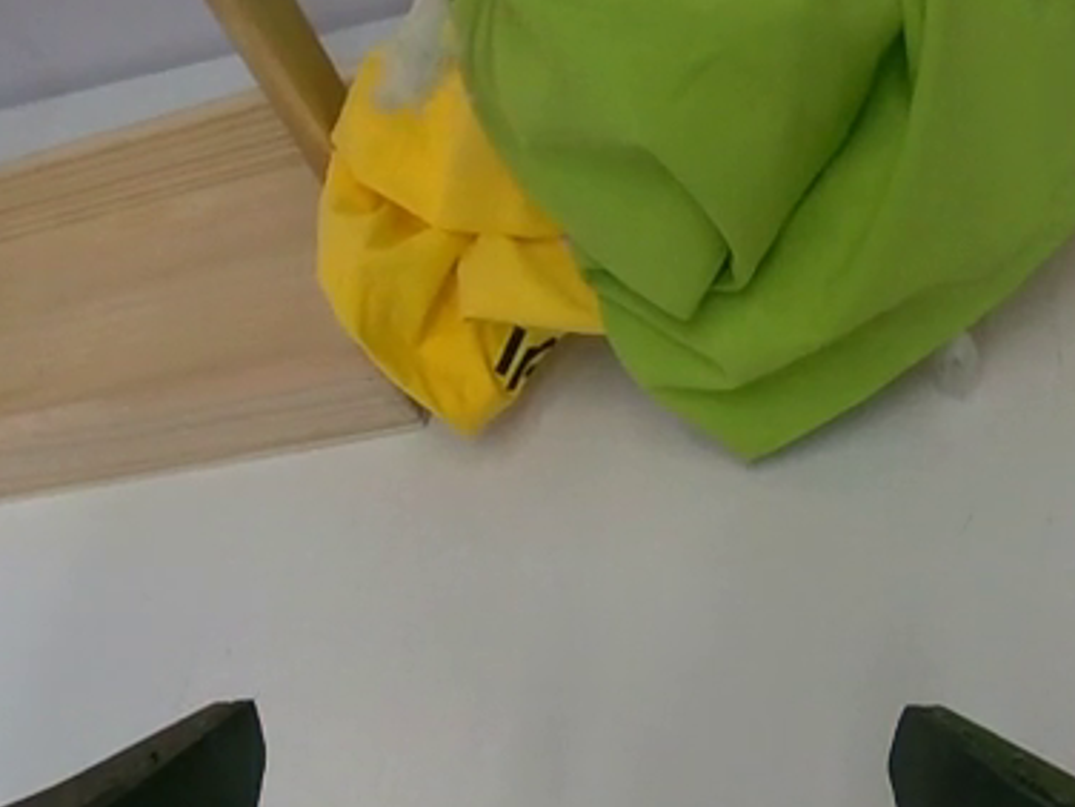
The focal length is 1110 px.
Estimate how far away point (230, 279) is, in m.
0.65
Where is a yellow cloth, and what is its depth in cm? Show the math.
Pixel: (453, 281)
Edges: (343, 110), (520, 386)
Apparent size = √((520 - 343)² + (386 - 110)²) = 328 px
Real size ≈ 14.4 cm
Depth = focal length · real size / apparent size = 1110 · 14.4 / 328 = 48.7 cm
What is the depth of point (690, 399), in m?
0.46
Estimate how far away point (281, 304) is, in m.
0.62
